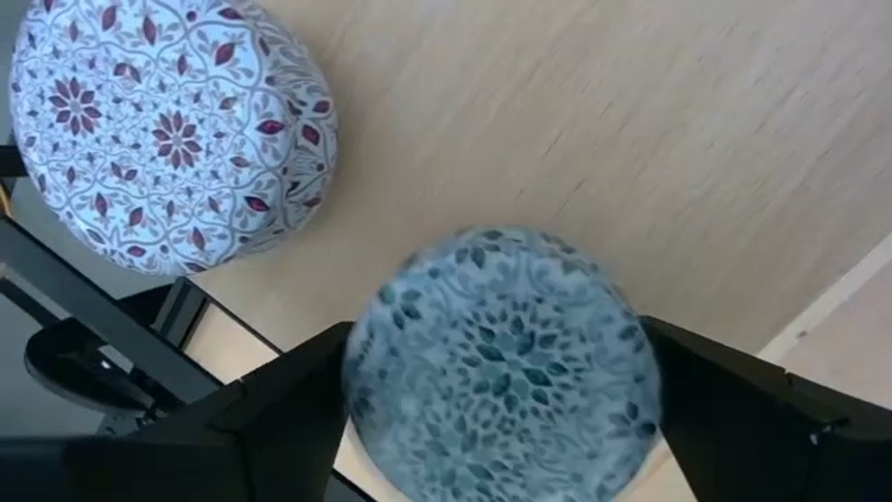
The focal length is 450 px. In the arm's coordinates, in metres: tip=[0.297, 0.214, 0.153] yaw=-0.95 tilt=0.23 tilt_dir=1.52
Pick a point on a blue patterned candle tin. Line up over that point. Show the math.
Blue patterned candle tin: pixel (503, 366)
Going straight down, the gripper lands at: (491, 334)
Gap right in the picture ≈ 0.005 m
Gap up in the picture ≈ 0.009 m (measured in the arm's xy plane; from this camera angle, the point appears below the landing spot)
Picture right, in the arm's axes = (cos(yaw), sin(yaw)) = (cos(-0.95), sin(-0.95)) = (0.582, -0.813)
Picture up, in the arm's axes = (-sin(yaw), cos(yaw)) = (0.813, 0.582)
Move = gap right × picture right + gap up × picture up = 0.005 × (0.582, -0.813) + 0.009 × (0.813, 0.582) = (0.010, 0.001) m
Goal = tip + move = (0.297, 0.214) + (0.010, 0.001) = (0.307, 0.215) m
Length of the move = √(0.010² + 0.001²) = 0.010 m
Lined up already (within 0.02 m)? 0.010 < 0.02, so yes
